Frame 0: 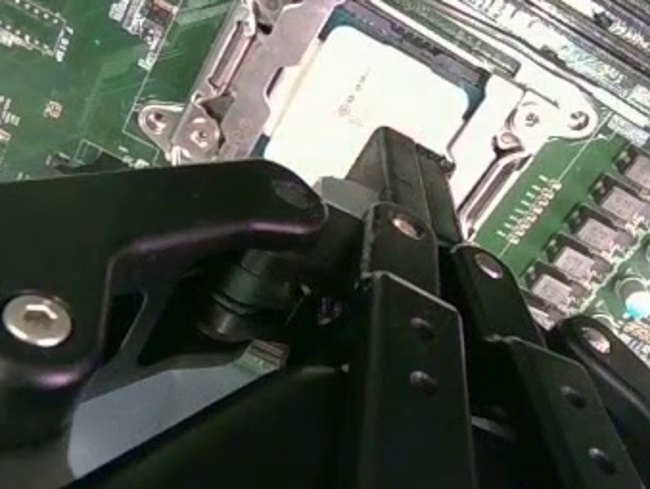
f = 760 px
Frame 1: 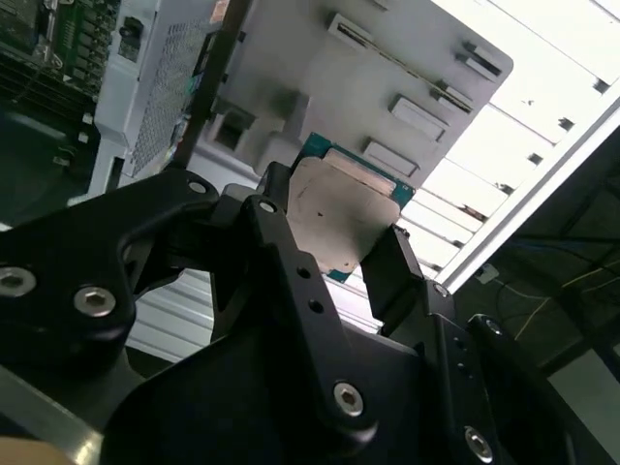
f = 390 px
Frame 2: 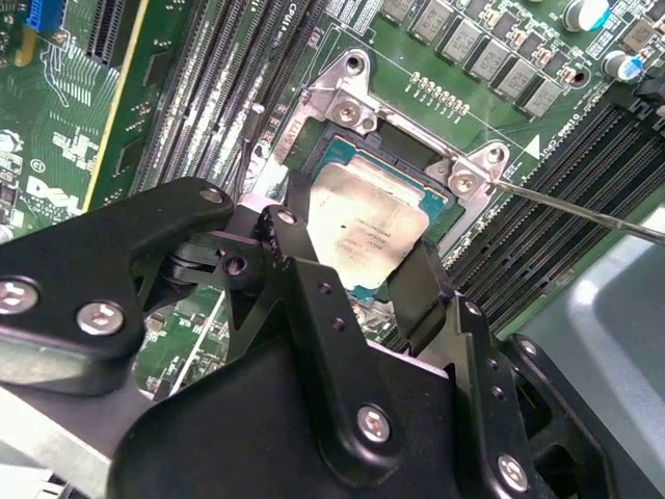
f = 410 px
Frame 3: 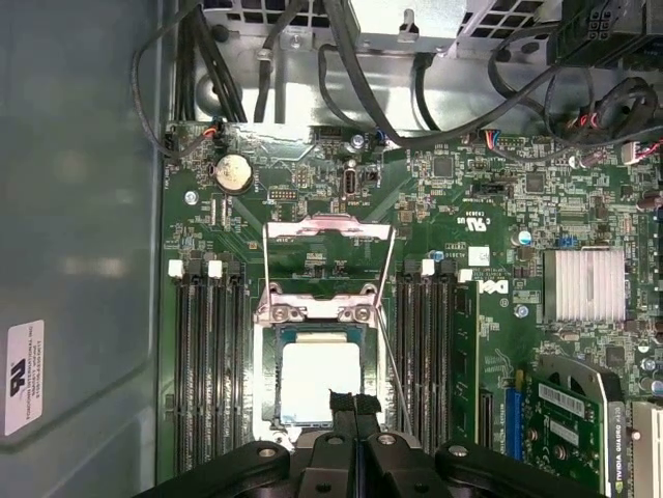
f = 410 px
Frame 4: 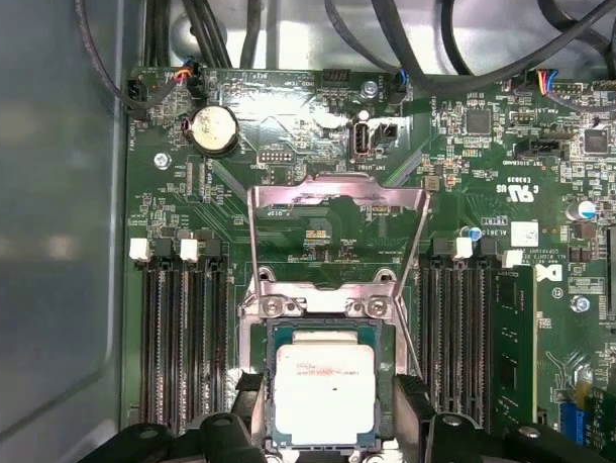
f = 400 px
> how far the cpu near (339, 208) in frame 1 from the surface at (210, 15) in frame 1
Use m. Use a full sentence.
In the real scene, the cpu near (339, 208) in frame 1 and the surface at (210, 15) in frame 1 are separated by 0.213 metres, point to point.
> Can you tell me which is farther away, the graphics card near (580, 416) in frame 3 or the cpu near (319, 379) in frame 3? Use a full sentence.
As for the graphics card near (580, 416) in frame 3 and the cpu near (319, 379) in frame 3, the farther away is the cpu.
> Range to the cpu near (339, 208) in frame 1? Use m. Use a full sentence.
In camera coordinates, the cpu near (339, 208) in frame 1 has a depth of 0.147 metres.
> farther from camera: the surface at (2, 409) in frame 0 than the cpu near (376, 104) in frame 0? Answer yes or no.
No.
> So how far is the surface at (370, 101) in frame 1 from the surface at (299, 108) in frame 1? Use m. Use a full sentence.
The distance separating the surface at (370, 101) in frame 1 and the surface at (299, 108) in frame 1 is roughly 0.076 metres.
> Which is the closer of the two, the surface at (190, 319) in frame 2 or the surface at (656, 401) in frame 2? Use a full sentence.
Of the two, the surface at (190, 319) in frame 2 and the surface at (656, 401) in frame 2, the one nearest the camera is the surface at (656, 401) in frame 2.
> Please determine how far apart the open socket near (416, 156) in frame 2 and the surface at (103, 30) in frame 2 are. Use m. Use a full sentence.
Between the open socket near (416, 156) in frame 2 and the surface at (103, 30) in frame 2, the distance is 0.102 metres.
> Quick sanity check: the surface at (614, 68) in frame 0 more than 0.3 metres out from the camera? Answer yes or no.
No.
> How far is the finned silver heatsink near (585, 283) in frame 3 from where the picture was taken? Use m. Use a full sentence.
Relative to the camera, the finned silver heatsink near (585, 283) in frame 3 sits at a depth of 0.237 metres.
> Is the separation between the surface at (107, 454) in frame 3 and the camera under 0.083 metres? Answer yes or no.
No.
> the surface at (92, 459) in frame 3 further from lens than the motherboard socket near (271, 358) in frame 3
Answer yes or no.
No.
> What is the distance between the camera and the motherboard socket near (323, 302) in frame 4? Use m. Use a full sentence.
The motherboard socket near (323, 302) in frame 4 appears at a camera distance of 0.178 metres.
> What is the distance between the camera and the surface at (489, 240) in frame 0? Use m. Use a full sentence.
The surface at (489, 240) in frame 0 is at a depth of 0.213 metres.
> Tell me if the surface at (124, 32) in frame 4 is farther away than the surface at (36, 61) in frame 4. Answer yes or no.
Yes.
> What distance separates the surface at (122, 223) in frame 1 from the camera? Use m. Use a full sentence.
The distance from the camera to the surface at (122, 223) in frame 1 comes out to 0.082 metres.
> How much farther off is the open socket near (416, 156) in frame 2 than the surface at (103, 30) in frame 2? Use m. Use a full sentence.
Relative to the surface at (103, 30) in frame 2, the open socket near (416, 156) in frame 2 is further back by 0.024 metres.
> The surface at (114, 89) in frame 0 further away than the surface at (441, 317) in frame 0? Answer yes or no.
Yes.
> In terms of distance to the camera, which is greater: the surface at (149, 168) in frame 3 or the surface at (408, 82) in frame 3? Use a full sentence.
Between the surface at (149, 168) in frame 3 and the surface at (408, 82) in frame 3, the one lying at greater depth is the surface at (408, 82) in frame 3.
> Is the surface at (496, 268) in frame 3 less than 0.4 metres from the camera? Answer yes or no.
Yes.
